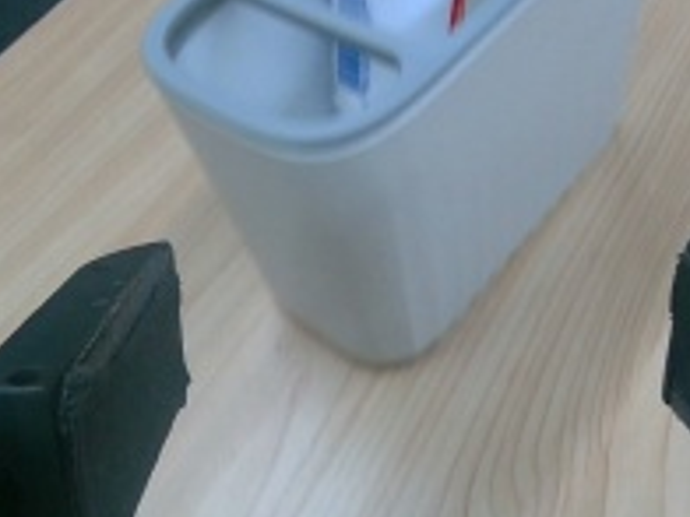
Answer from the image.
how far away is the surface at (579, 480) from the camera in this shot
I need it in inches. Answer in a sentence.

I'd estimate 8.6 inches.

how far away is the surface at (209, 195) from the camera in this shot
I need it in inches. Answer in a sentence.

I'd estimate 12.4 inches.

how far away is the surface at (82, 138) from the camera in this shot
I need it in inches. Answer in a sentence.

I'd estimate 13.8 inches.

how far away is the surface at (403, 149) from the camera in this shot
I need it in inches. Answer in a sentence.

I'd estimate 7.2 inches.

how far away is the surface at (565, 82) from the camera in this shot
I need it in inches. Answer in a sentence.

I'd estimate 9.1 inches.

how far away is the surface at (522, 413) from the camera in this shot
I need it in inches. Answer in a sentence.

I'd estimate 9.3 inches.

